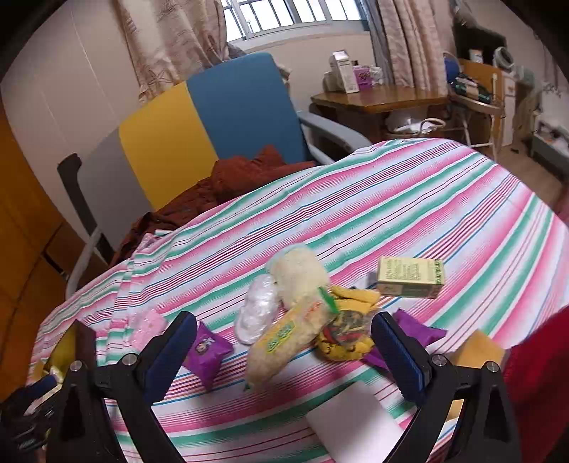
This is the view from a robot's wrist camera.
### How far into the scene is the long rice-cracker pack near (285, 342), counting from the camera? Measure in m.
0.171 m

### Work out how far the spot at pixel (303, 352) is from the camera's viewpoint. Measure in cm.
20.6 cm

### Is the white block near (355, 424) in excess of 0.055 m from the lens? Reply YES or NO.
YES

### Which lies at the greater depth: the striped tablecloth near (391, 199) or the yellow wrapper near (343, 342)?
The striped tablecloth

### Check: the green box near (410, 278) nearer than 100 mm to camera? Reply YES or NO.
NO

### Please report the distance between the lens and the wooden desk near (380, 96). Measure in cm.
70.9 cm

